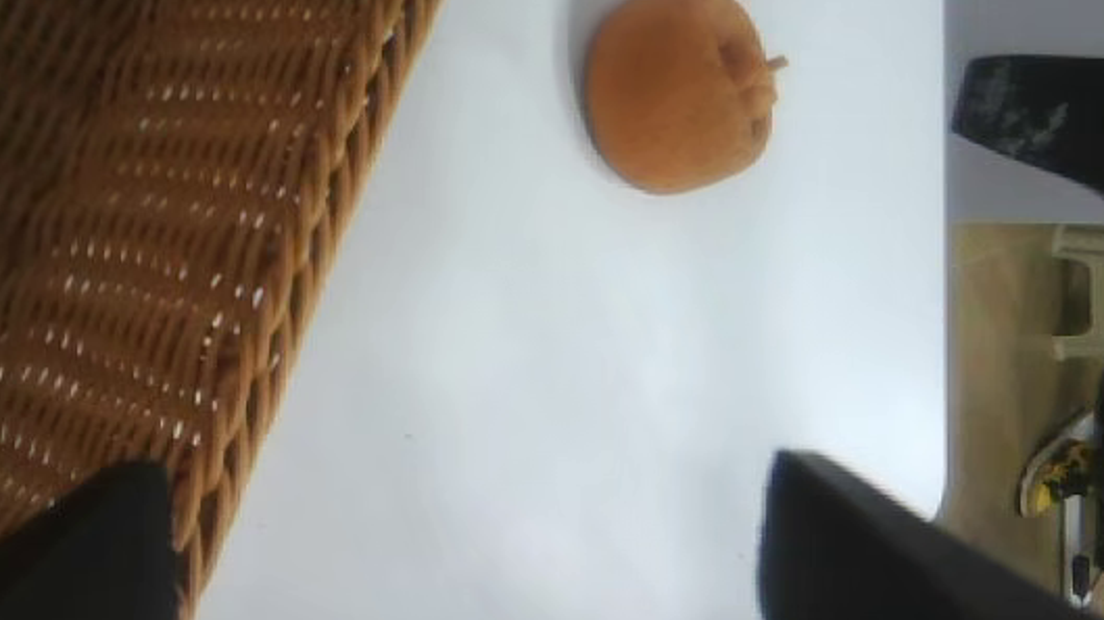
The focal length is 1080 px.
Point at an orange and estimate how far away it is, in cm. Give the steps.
Location: (679, 86)
Endpoints: (614, 6), (741, 172)
Apparent size = sqrt((741 - 614)^2 + (172 - 6)^2) = 209 px
Real size ≈ 8.3 cm
Distance = focal length * real size / apparent size = 1080 * 8.3 / 209 = 42.9 cm
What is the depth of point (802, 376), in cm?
56.0
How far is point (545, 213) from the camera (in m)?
0.42
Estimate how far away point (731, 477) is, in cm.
52.1
